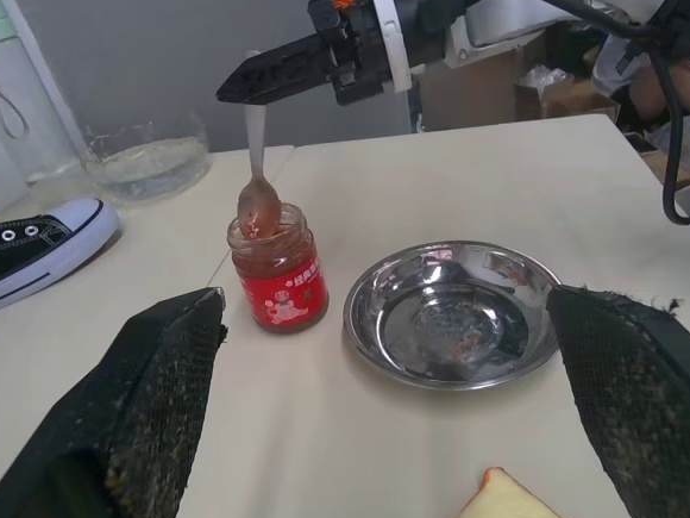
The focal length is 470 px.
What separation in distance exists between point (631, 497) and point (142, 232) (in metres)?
0.522

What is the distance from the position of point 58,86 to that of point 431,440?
0.738m

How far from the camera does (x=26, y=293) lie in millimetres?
439

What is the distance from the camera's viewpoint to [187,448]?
0.252 ft

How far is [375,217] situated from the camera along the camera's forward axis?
1.475 feet

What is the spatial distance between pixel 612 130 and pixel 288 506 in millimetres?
511

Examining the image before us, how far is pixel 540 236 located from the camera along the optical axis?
0.379 meters

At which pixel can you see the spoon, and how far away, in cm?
(255, 168), 29.9 cm

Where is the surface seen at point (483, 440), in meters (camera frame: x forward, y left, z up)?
(0.240, -0.071, -0.093)

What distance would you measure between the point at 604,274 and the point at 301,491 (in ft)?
0.812

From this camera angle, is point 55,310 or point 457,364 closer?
point 457,364

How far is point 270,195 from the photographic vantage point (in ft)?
0.996

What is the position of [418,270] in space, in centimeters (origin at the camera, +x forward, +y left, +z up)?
(34.1, -5.3, -0.9)

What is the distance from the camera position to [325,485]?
0.776ft

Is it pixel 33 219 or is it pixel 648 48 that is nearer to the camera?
pixel 648 48

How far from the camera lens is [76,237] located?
45.8cm

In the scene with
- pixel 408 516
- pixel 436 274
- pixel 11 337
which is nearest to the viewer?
pixel 408 516

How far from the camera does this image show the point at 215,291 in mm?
96
